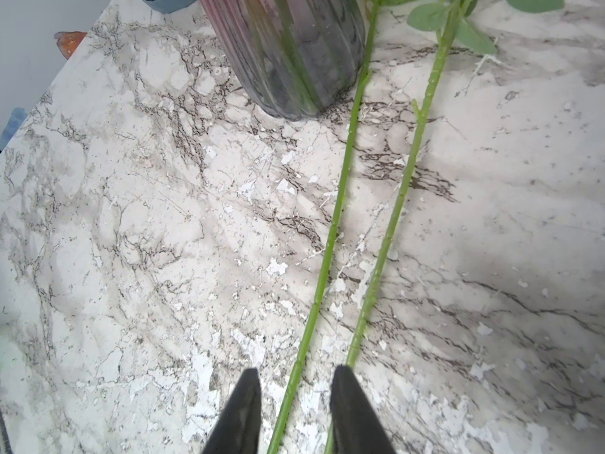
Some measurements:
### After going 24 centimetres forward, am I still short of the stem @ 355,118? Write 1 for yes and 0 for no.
0

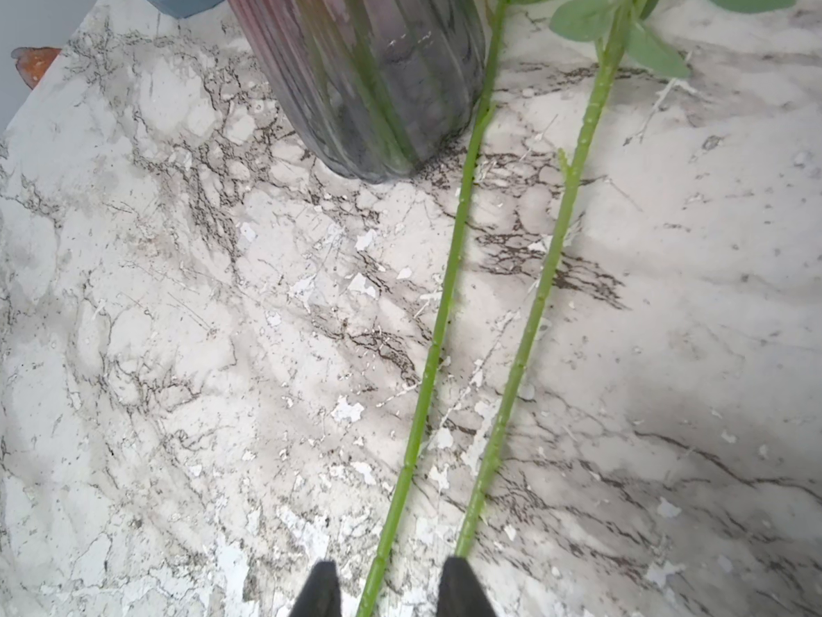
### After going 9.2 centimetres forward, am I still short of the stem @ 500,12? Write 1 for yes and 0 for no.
1

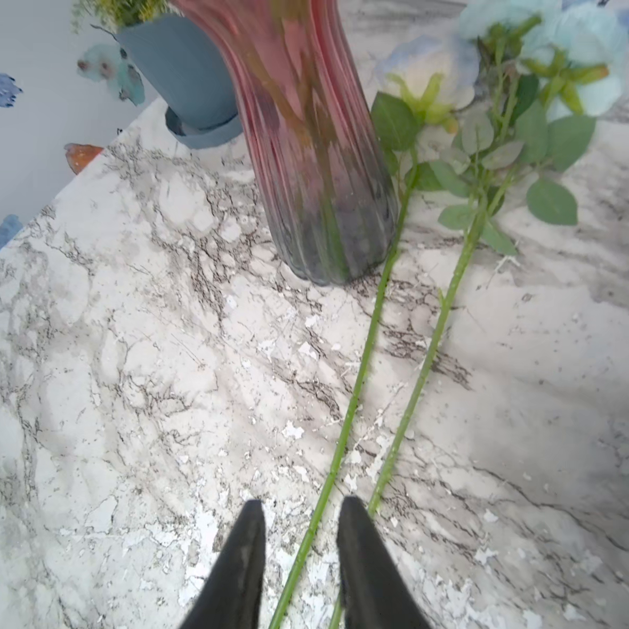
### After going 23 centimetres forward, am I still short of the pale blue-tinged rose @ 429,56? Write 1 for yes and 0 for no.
1

